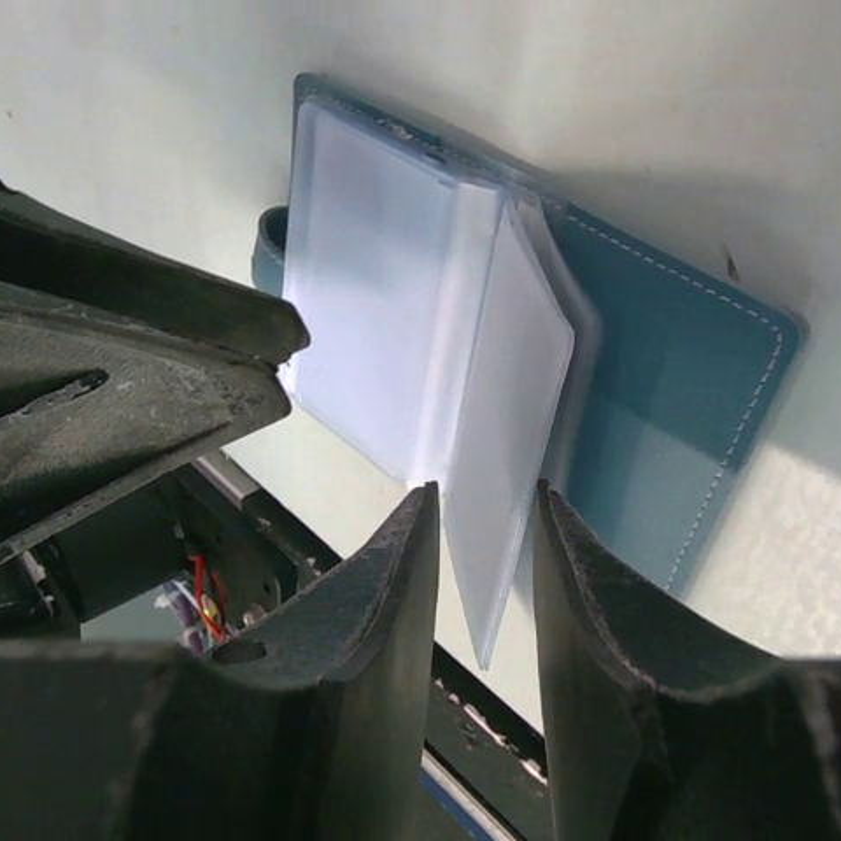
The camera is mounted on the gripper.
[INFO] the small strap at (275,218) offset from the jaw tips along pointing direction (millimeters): 119
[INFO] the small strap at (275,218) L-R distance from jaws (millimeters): 66 to the left
